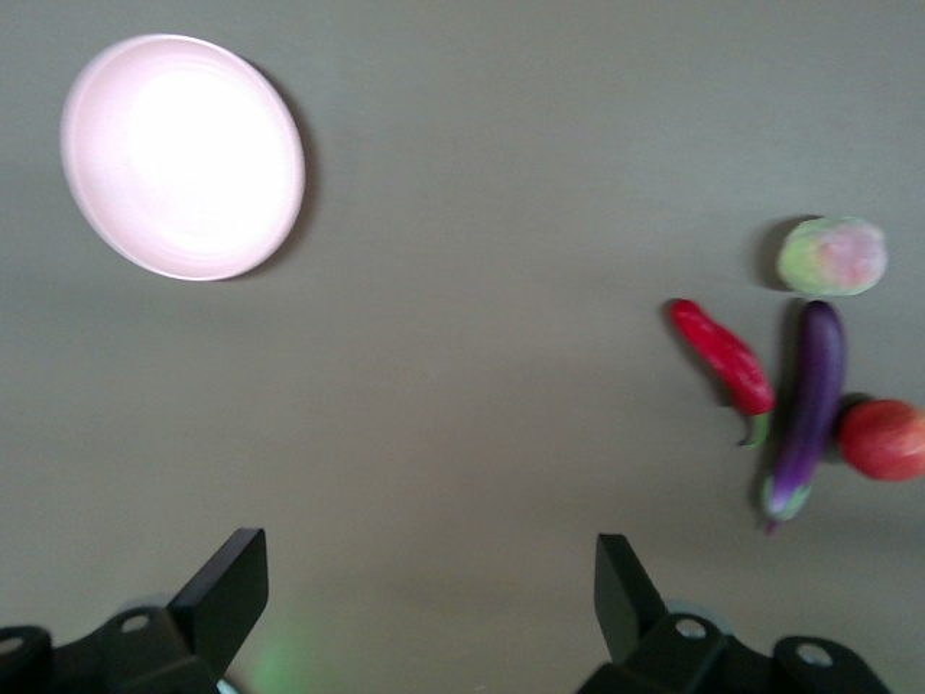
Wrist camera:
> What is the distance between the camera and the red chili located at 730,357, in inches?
About 20.0 in.
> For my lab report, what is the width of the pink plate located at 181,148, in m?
About 0.200 m.
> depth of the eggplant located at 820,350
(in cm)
About 50.8 cm.
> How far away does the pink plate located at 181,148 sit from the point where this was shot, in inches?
About 19.0 in.
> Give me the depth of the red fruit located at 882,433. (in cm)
About 50.2 cm.
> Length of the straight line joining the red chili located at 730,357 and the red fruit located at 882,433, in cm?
About 15.2 cm.
